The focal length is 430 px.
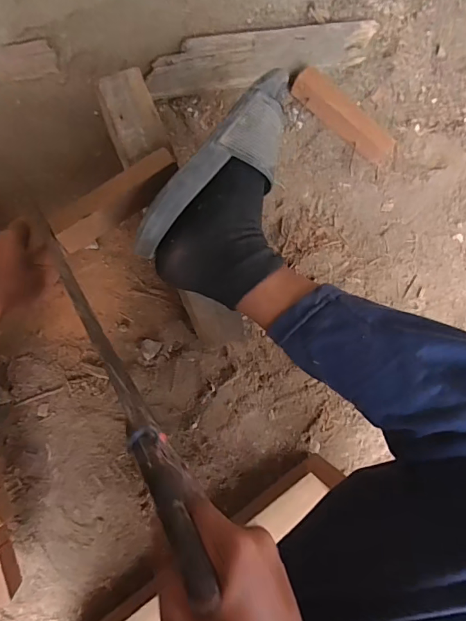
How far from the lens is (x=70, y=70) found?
1.989ft

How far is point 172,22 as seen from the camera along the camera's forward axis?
0.658 meters

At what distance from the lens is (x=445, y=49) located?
0.709 m

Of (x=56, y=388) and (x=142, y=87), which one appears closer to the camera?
(x=142, y=87)

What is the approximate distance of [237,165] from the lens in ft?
1.473

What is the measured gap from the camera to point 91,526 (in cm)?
56.3

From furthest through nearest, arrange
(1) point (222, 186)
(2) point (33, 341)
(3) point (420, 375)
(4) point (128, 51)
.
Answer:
(4) point (128, 51) → (2) point (33, 341) → (1) point (222, 186) → (3) point (420, 375)

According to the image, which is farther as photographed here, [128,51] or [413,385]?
[128,51]

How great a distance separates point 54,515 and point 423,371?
0.486m

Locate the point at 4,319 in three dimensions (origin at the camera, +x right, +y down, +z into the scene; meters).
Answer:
(-0.293, 0.012, 0.552)

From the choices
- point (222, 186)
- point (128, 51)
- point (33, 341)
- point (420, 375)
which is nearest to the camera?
point (420, 375)

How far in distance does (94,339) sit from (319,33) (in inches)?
22.81

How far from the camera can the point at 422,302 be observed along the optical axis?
668mm

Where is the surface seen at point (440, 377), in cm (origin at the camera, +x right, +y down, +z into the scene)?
(17.6, 5.7, 36.5)

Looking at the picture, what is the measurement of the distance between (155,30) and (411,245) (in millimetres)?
517

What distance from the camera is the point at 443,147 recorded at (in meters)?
0.696

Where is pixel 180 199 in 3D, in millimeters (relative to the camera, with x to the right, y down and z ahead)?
(-51, -109, 422)

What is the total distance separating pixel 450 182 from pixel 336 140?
20.6 centimetres

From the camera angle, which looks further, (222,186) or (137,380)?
(137,380)

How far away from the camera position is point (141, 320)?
615mm

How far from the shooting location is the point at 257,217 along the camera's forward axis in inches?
18.63

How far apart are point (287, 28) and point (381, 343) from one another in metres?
0.513

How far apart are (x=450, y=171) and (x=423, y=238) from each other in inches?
4.84
